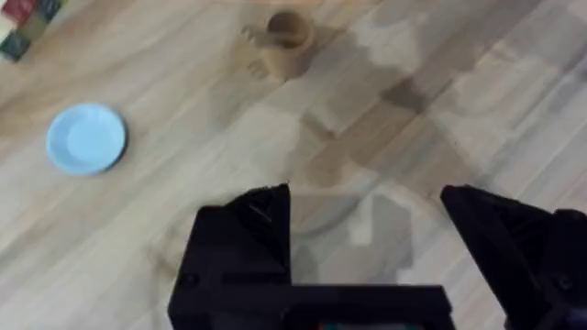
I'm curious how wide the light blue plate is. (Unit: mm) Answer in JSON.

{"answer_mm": 84}

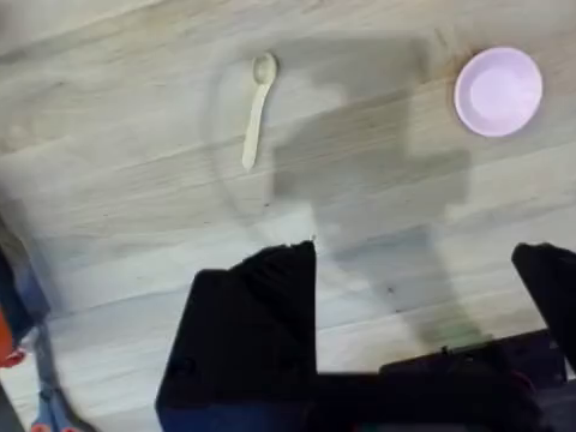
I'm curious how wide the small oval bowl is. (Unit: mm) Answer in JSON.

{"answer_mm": 80}

